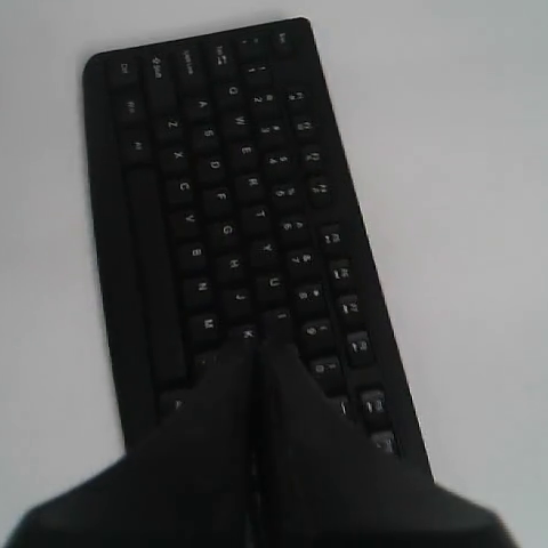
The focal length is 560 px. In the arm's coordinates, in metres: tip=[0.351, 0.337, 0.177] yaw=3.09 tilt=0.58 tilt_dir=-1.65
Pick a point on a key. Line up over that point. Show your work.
Key: at (359, 345)
Going straight down, the gripper lands at: (237, 388)
Error right in the image ≈ 0.060 m
Error up in the image ≈ 0.022 m
Image right, in the arm's axes = (cos(yaw), sin(yaw)) = (cos(3.09), sin(3.09)) = (-0.999, 0.052)
Image up, in the arm's axes = (-sin(yaw), cos(yaw)) = (-0.052, -0.999)
Move = error right · image right + error up · image up = 0.060 · (-0.999, 0.052) + 0.022 · (-0.052, -0.999) = (-0.061, -0.019) m
New position = tip + move = (0.351, 0.337) + (-0.061, -0.019) = (0.290, 0.318) m
Length of the move = √((-0.061)² + (-0.019)²) = 0.064 m
Lined up to begin with (within 0.02 m)? 0.064 ≥ 0.02, so no
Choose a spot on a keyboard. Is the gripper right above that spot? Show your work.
Keyboard: at (230, 228)
Going straight down, the gripper lands at: (237, 388)
Error right in the image ≈ -0.005 m
Error up in the image ≈ 0.083 m
Image right, in the arm's axes = (cos(yaw), sin(yaw)) = (cos(3.09), sin(3.09)) = (-0.999, 0.052)
Image up, in the arm's axes = (-sin(yaw), cos(yaw)) = (-0.052, -0.999)
Move = error right · image right + error up · image up = -0.005 · (-0.999, 0.052) + 0.083 · (-0.052, -0.999) = (0.001, -0.083) m
New position = tip + move = (0.351, 0.337) + (0.001, -0.083) = (0.352, 0.254) m
Length of the move = √(0.001² + (-0.083)²) = 0.083 m
Lined up (within 0.02 m)? 0.083 ≥ 0.02, so no
